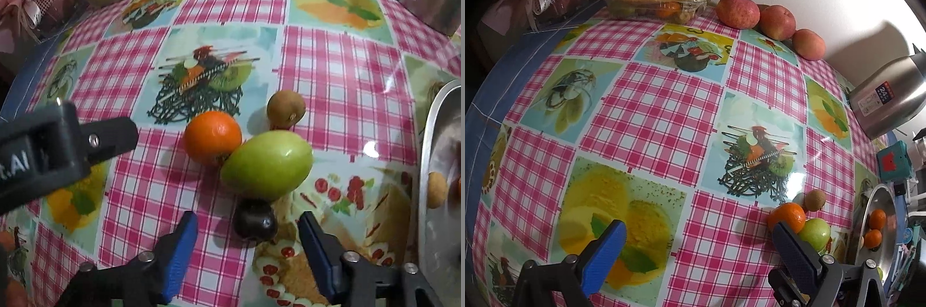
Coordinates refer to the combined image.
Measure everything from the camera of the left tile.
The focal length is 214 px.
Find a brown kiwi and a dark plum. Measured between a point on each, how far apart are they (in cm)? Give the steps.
Brown kiwi: pixel (285, 108), depth ≈ 12.9 cm
Dark plum: pixel (254, 223), depth ≈ 11.6 cm
Gap across the image ≈ 7.1 cm
Depth gap = 12.9 - 11.6 = 1.3 cm
Total distance = √(gap across the image² + depth gap²) = √(7.1² + 1.3²) = 7.2 cm
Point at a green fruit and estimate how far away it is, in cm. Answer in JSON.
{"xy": [266, 166], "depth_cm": 10.9}
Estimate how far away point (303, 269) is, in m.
0.12
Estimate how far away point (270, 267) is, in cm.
12.7
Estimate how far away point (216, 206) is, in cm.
14.1
